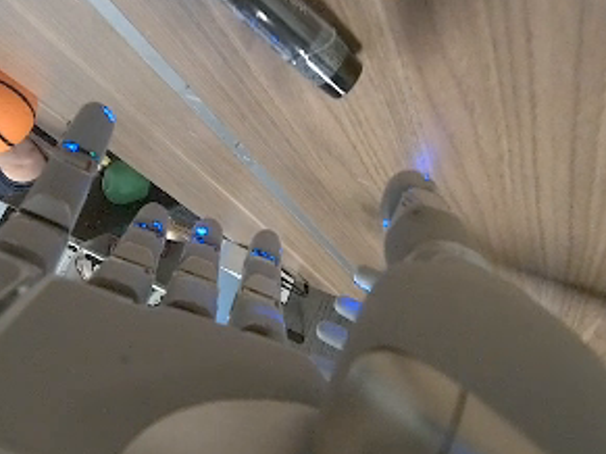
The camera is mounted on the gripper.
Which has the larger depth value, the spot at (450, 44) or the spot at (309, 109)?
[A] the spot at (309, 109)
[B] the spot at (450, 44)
A

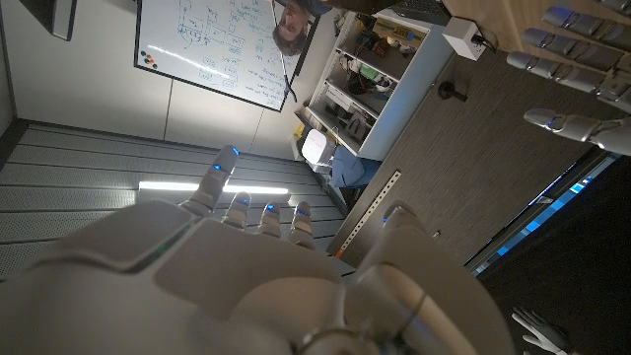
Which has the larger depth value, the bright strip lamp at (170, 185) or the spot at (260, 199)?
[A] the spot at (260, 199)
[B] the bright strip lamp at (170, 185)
A

